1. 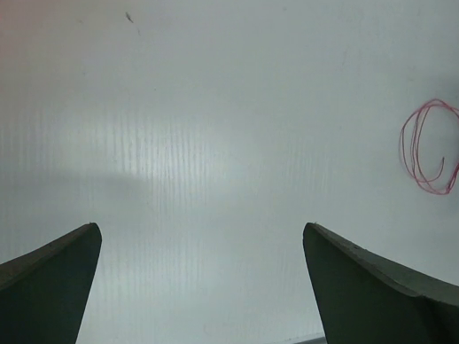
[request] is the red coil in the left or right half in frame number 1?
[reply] right
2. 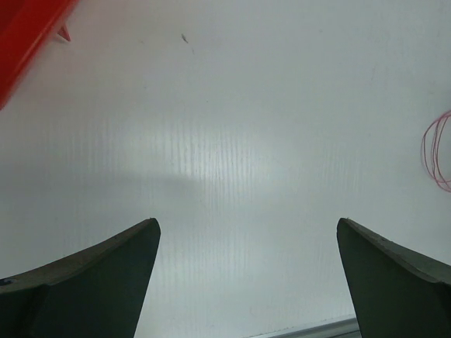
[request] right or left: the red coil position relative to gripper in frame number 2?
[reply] right
